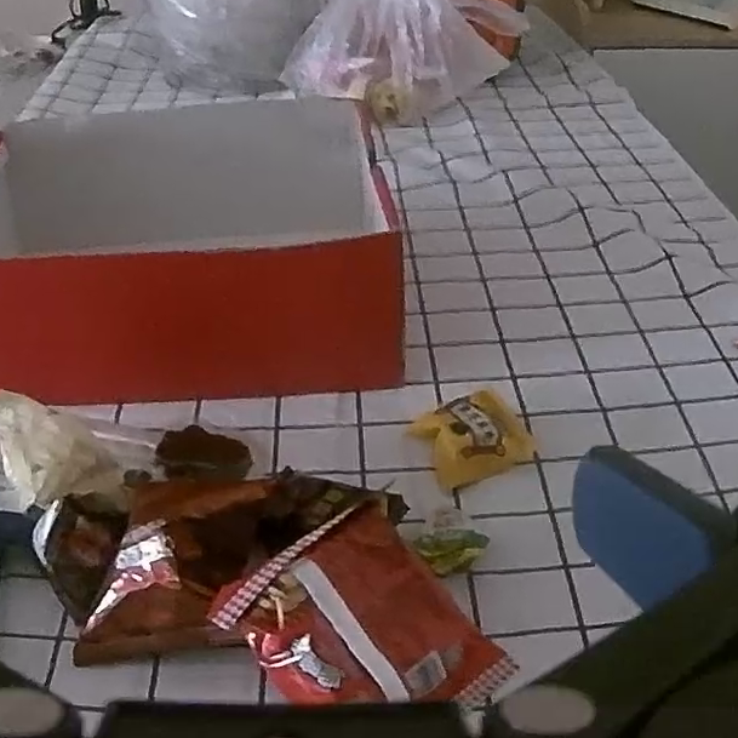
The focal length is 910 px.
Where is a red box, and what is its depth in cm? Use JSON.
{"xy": [186, 212], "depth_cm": 68.9}
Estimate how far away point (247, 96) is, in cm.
100.0
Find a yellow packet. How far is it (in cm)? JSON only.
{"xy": [475, 436], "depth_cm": 45.0}
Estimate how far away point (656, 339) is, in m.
0.546
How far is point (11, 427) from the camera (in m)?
0.419
